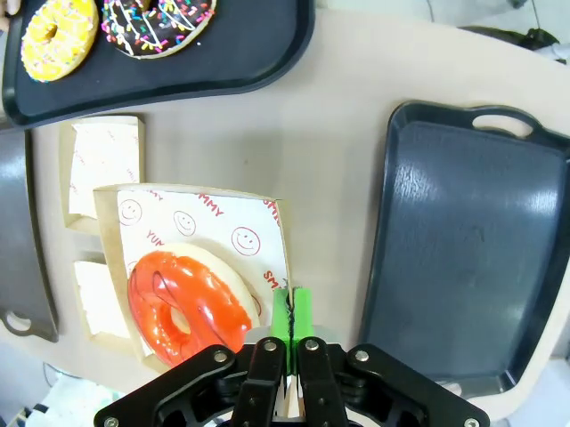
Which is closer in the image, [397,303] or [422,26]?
[422,26]

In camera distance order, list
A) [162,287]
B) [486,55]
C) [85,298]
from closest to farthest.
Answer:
1. [162,287]
2. [486,55]
3. [85,298]

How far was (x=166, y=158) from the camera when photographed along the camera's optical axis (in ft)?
1.174

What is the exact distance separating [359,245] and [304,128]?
0.476 ft

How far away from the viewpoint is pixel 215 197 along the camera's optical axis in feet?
0.524

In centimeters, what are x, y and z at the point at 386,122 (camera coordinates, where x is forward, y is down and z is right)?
(32.5, -10.7, 10.7)

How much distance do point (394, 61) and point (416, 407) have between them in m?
0.332

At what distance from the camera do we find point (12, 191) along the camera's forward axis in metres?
0.387

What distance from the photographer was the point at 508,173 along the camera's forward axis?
1.044 feet

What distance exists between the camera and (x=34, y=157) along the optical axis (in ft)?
1.225

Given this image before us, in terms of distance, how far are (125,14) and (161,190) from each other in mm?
270

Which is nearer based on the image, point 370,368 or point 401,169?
point 370,368

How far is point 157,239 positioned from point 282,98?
0.716ft

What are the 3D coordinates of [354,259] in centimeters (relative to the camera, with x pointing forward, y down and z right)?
(36.9, 4.4, 8.0)

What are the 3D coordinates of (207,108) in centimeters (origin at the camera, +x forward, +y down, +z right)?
(33.8, -12.6, -8.8)

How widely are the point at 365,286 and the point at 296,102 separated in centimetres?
22.7

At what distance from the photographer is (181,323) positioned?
0.187 metres

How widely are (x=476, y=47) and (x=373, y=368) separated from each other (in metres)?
0.369

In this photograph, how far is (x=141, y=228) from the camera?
0.181 meters

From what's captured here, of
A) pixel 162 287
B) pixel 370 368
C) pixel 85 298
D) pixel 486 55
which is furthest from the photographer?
pixel 85 298

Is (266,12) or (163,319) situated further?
(266,12)

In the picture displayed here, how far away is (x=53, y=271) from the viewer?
42.3 cm

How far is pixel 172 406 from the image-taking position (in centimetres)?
8.1
